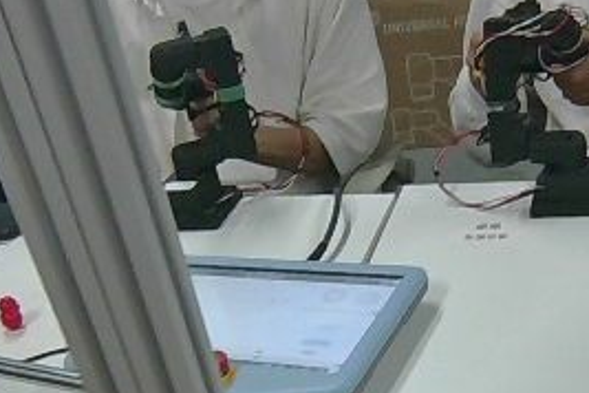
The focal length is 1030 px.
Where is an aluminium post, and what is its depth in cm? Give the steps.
Pixel: (93, 252)
Endpoints: (25, 238), (161, 187)
Apparent span = √((161 − 25)² + (238 − 187)²) = 145 px
Real span ≈ 6.4 cm
Depth = focal length × real span / apparent span = 1030 × 6.4 / 145 = 45.5 cm
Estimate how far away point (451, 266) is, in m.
1.041
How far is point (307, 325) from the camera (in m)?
0.930
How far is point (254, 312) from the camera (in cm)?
96.3
